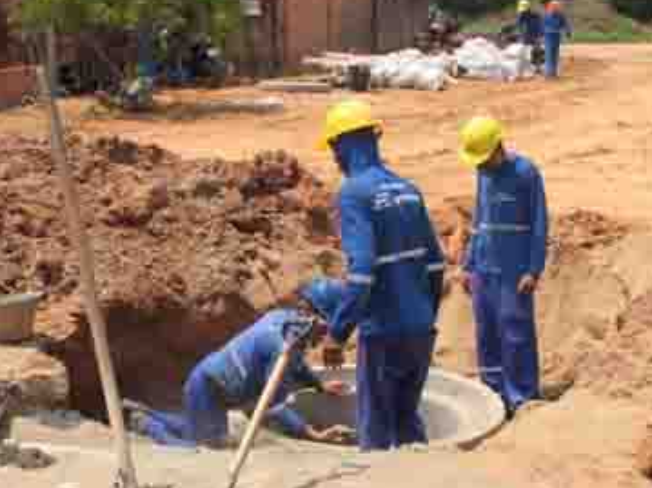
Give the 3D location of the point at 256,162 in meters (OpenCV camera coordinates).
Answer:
(-0.51, -0.60, 9.16)

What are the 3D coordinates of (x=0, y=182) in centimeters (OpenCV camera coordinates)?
(-213, -40, 794)

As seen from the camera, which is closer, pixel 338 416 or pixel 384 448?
pixel 384 448

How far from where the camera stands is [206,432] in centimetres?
578

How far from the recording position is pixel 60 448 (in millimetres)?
4482

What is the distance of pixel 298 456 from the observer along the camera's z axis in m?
4.45

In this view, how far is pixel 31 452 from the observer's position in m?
4.37

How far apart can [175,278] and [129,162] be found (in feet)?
5.15

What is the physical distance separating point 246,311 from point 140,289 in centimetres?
82

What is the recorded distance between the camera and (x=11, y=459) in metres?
4.31

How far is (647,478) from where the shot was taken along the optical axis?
4.25 m

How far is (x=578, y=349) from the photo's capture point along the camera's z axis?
24.6 feet

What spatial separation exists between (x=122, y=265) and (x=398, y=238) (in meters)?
3.12

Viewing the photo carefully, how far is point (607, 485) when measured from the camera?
164 inches

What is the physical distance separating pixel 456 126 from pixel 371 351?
11.8 m

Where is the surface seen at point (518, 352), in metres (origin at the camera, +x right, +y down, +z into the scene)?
(0.93, 0.53, 6.23)

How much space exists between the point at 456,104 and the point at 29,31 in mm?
6598

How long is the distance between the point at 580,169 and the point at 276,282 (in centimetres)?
512

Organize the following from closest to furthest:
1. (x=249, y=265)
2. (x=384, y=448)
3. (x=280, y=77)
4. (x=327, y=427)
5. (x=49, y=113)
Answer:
(x=49, y=113) < (x=384, y=448) < (x=327, y=427) < (x=249, y=265) < (x=280, y=77)

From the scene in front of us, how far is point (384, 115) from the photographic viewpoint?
18195mm

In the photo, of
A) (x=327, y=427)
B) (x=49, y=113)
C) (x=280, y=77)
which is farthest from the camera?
(x=280, y=77)

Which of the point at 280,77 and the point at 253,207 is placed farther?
the point at 280,77

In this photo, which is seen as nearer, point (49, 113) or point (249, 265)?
point (49, 113)
